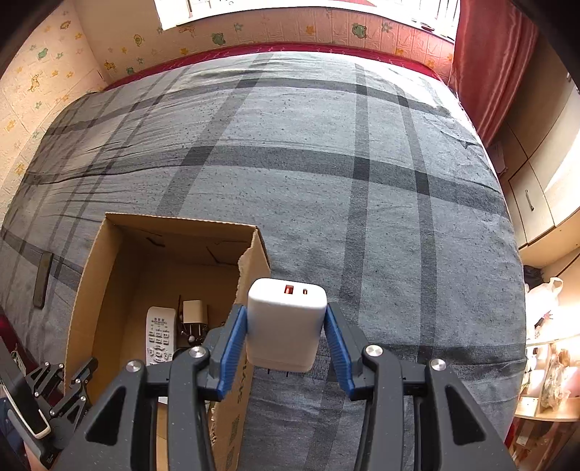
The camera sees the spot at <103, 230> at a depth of 21.2 centimeters.
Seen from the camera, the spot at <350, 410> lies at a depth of 19.9 centimeters.
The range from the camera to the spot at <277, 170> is 36.3 centimeters.
